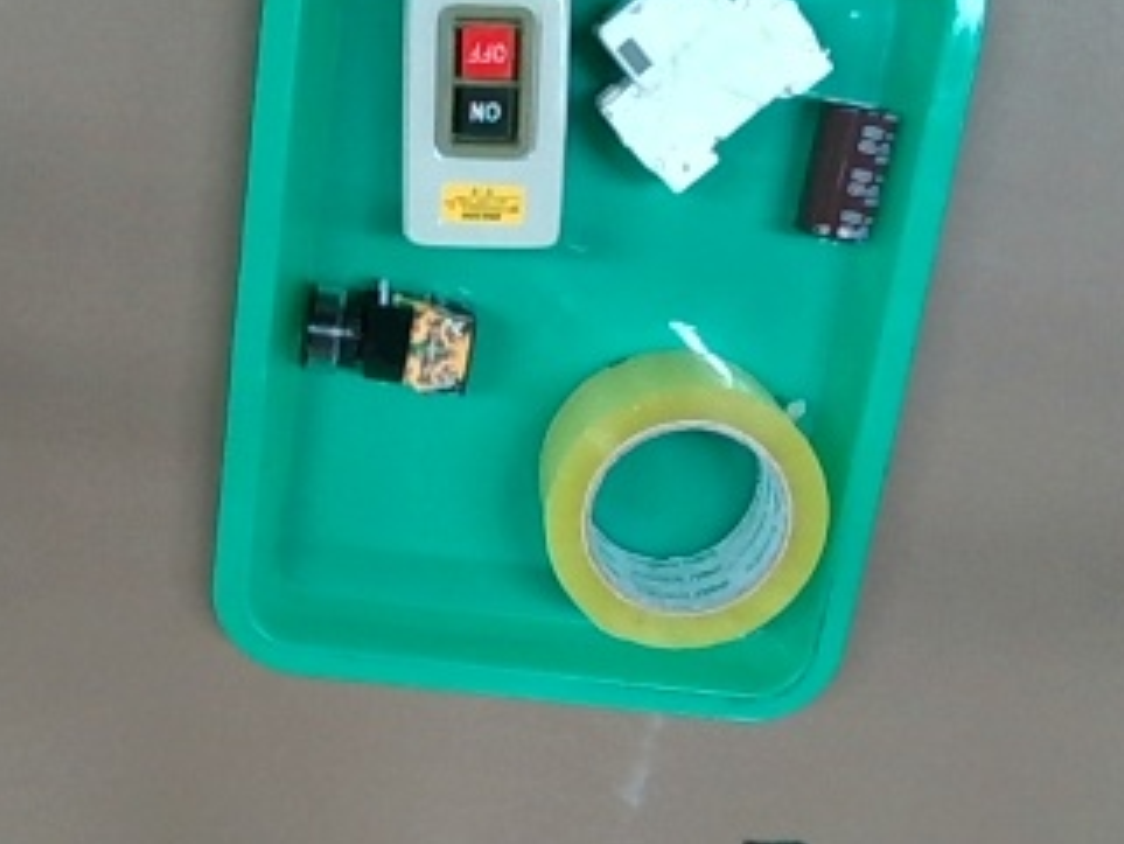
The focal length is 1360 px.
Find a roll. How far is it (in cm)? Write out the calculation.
Position in the image: (695, 600)
Endpoints: (684, 351), (684, 646)
Size in pixels = 646 - 351 = 295 px
Physical size: about 11.7 cm
Depth = focal length * physical size / size in pixels = 1360 * 11.7 / 295 = 53.9 cm
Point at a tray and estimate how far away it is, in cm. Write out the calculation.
Position in the image: (376, 506)
Endpoints: (242, 240), (915, 331)
Size in pixels = sqrt((915 - 242)^2 + (331 - 240)^2) = 679 px
Physical size: about 26.2 cm
Depth = focal length * physical size / size in pixels = 1360 * 26.2 / 679 = 52.5 cm
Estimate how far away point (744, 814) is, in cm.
62.3
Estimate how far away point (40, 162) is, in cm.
53.6
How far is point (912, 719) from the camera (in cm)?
61.0
